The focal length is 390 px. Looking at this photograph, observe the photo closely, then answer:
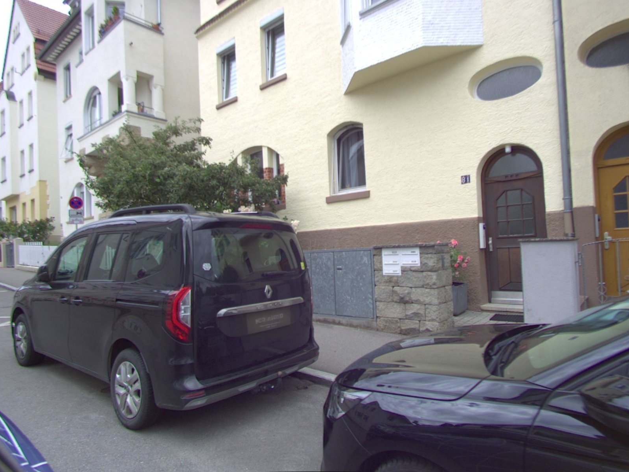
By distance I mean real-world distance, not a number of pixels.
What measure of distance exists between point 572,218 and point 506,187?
1233mm

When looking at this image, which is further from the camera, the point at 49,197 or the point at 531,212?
the point at 49,197

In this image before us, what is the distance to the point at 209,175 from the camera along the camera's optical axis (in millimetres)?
8348

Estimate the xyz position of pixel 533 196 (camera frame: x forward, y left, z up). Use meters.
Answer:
(6.60, -3.72, 0.64)

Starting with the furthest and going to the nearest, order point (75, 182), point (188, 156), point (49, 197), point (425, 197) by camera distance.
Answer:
1. point (49, 197)
2. point (75, 182)
3. point (188, 156)
4. point (425, 197)

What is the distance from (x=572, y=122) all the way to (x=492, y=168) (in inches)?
54.6

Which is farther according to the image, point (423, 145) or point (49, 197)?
point (49, 197)

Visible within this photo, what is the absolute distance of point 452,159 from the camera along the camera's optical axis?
23.7 feet

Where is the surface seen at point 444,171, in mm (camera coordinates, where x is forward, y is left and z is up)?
(7320, -2445, 1178)

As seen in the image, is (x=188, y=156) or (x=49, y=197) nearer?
(x=188, y=156)

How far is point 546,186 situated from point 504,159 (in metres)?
0.83

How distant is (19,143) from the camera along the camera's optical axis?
2681 centimetres

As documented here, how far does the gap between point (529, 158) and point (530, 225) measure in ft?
3.61

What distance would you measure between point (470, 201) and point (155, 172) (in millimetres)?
6573

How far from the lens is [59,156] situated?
80.9 feet

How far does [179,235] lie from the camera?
3110 mm

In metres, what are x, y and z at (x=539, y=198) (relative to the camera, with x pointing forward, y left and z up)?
(6.51, -3.77, 0.62)

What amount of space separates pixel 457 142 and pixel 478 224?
4.92 feet

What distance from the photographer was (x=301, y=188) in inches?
380

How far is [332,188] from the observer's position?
9.12 meters

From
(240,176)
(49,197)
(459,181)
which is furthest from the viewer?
(49,197)

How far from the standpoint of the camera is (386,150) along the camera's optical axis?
8087 mm

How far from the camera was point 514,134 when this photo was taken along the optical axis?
6525 mm
